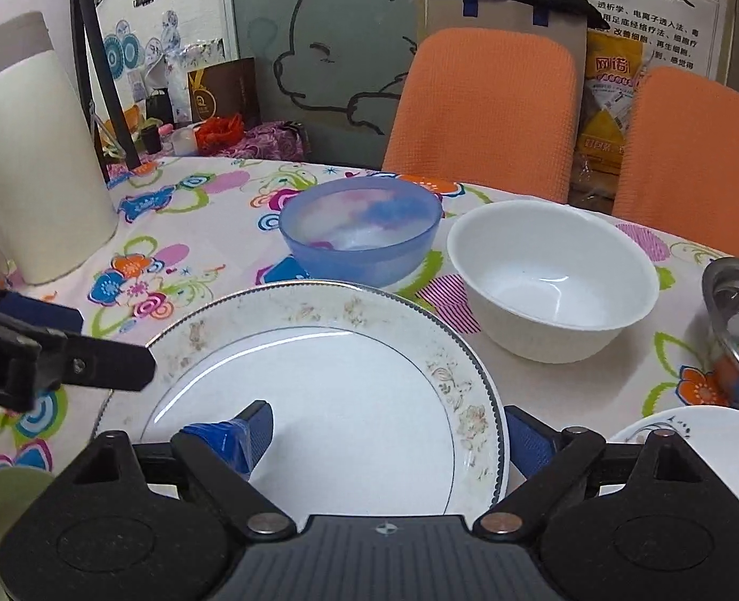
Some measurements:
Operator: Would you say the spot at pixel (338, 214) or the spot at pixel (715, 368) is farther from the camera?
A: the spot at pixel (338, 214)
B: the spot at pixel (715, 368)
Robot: A: the spot at pixel (338, 214)
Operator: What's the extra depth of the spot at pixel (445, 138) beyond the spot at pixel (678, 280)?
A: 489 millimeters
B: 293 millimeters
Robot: A: 489 millimeters
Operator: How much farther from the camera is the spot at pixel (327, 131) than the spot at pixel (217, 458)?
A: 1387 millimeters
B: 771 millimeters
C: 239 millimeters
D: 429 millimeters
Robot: A: 1387 millimeters
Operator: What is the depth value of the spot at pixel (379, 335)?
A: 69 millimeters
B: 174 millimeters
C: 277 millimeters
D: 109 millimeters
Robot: B: 174 millimeters
